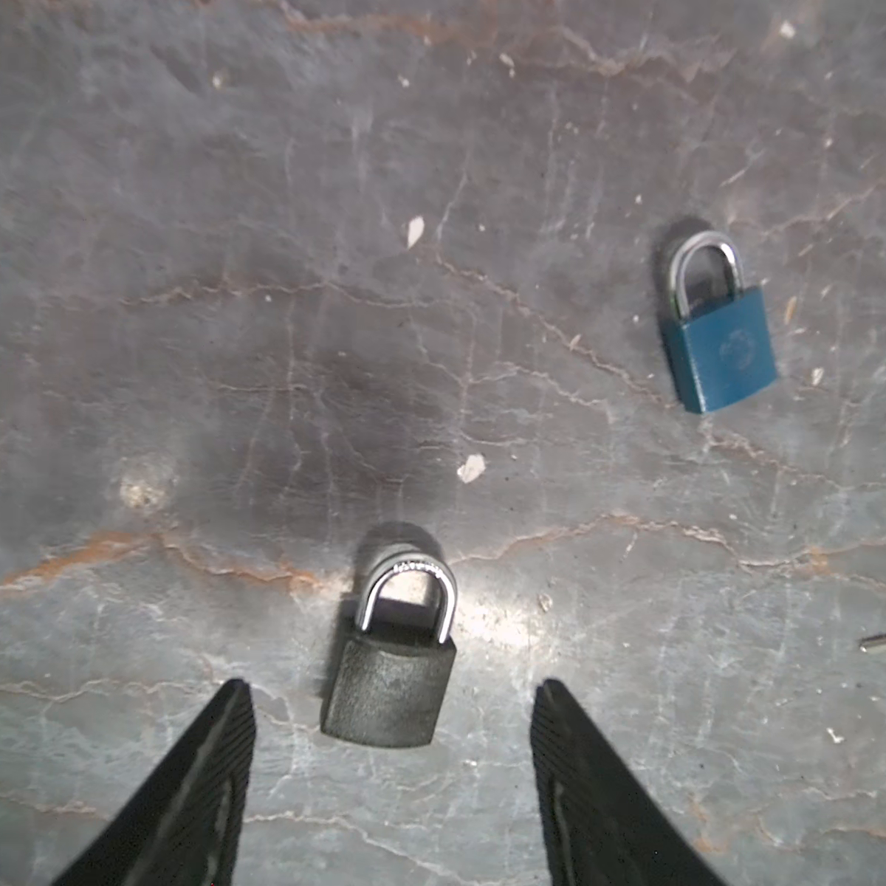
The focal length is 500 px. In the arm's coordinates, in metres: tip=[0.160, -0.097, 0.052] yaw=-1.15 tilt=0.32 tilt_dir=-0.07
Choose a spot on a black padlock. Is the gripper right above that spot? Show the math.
Black padlock: at (387, 684)
Spot straight below the gripper: (360, 599)
Gap right in the picture ≈ 0.006 m
Gap up in the picture ≈ -0.019 m
Picture right, in the arm's axes = (cos(yaw), sin(yaw)) = (cos(-1.15), sin(-1.15)) = (0.408, -0.913)
Picture up, in the arm's axes = (-sin(yaw), cos(yaw)) = (0.913, 0.408)
Move = gap right × picture right + gap up × picture up = 0.006 × (0.408, -0.913) + (-0.019) × (0.913, 0.408) = (-0.015, -0.013) m
Goal = tip + move = (0.160, -0.097) + (-0.015, -0.013) = (0.145, -0.110) m
Length of the move = √((-0.015)² + (-0.013)²) = 0.01985 m
Lined up (within 0.02 m)? 0.01985 < 0.02, so yes
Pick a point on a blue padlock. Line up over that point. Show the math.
Blue padlock: at (718, 345)
Spot straight below the gripper: (360, 599)
Gap right in the picture ≈ 0.093 m
Gap up in the picture ≈ 0.064 m
Picture right, in the arm's axes = (cos(yaw), sin(yaw)) = (cos(-1.15), sin(-1.15)) = (0.408, -0.913)
Picture up, in the arm's axes = (-sin(yaw), cos(yaw)) = (0.913, 0.408)
Move = gap right × picture right + gap up × picture up = 0.093 × (0.408, -0.913) + 0.064 × (0.913, 0.408) = (0.096, -0.059) m
Goal = tip + move = (0.160, -0.097) + (0.096, -0.059) = (0.256, -0.156) m
Length of the move = √(0.096² + (-0.059)²) = 0.113 m
Lined up before the move (within 0.02 m)? 0.113 ≥ 0.02, so no
